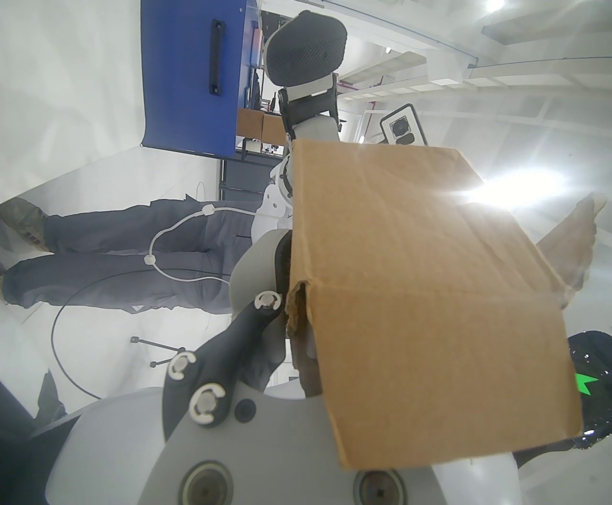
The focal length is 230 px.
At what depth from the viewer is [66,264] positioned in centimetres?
67.7

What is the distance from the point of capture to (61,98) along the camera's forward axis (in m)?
0.248

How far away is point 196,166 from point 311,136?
3.336 m

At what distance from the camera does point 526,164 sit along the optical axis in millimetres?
3888

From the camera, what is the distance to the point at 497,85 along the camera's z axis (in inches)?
162.08

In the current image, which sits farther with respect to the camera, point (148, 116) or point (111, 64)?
point (148, 116)

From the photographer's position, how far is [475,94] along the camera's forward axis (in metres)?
4.591

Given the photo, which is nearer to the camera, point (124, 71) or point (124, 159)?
point (124, 71)

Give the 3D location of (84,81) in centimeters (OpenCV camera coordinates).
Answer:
(-28.7, -23.1, 27.9)

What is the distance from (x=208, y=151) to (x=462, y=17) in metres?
6.613

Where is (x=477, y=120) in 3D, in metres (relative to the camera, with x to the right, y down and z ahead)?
(3.792, -2.777, 4.561)

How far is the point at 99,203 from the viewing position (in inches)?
49.19

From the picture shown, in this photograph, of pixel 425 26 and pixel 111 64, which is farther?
pixel 425 26

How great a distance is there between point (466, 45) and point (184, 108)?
21.712ft

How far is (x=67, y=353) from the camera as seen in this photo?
3.544 feet

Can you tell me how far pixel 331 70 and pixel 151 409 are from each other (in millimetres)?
462

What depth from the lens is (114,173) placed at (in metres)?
1.362
